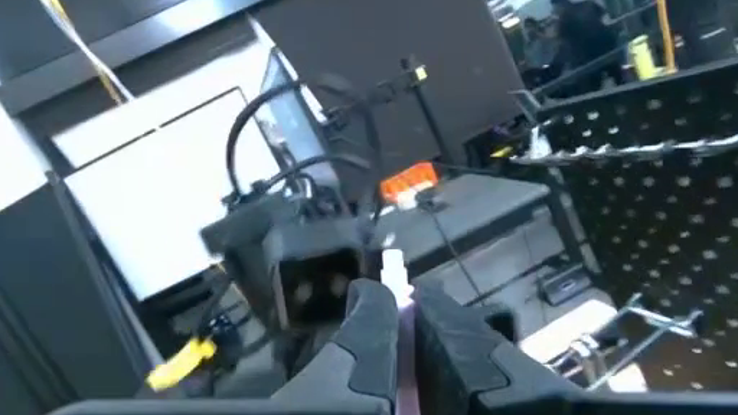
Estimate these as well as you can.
How far into the scene is pixel (x=173, y=170), counting from the camera? Answer in cm. A rough figure will do. Return JSON.
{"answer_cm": 280}
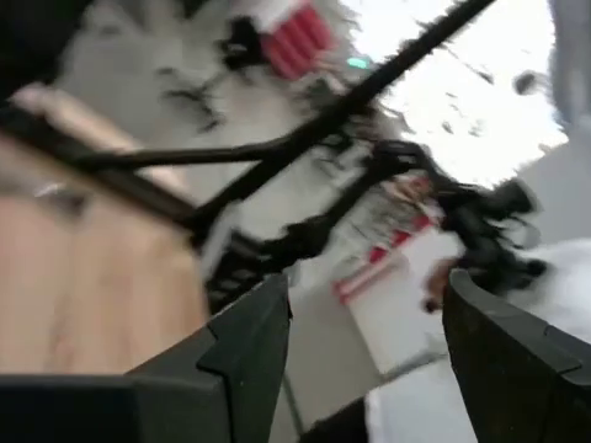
How far into the scene is pixel (x=19, y=273), counting from the camera? Answer in cm. A rough figure will do. Return JSON.
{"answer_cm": 45}
